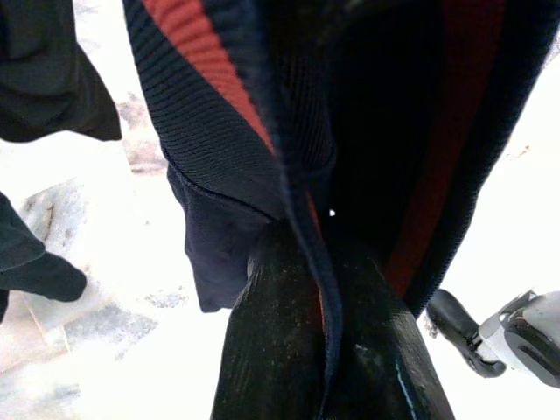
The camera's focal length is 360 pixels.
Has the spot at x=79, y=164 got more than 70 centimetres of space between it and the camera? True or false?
True
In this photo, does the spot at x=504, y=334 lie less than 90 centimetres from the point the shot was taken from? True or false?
True
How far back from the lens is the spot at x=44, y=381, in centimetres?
71
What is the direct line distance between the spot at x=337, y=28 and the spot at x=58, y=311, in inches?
34
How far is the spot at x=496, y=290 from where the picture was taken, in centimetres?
74
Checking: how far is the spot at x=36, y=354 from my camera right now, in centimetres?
72
